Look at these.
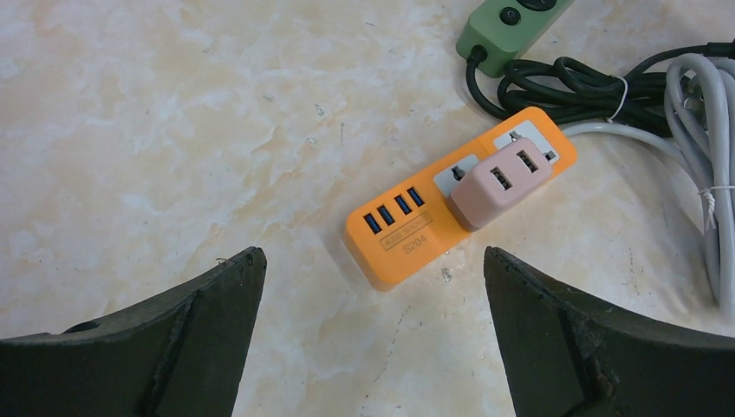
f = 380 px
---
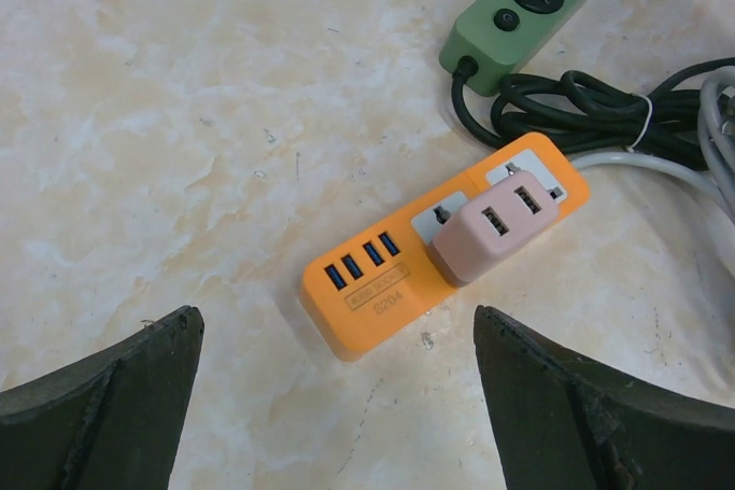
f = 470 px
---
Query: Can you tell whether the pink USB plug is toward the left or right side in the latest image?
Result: right
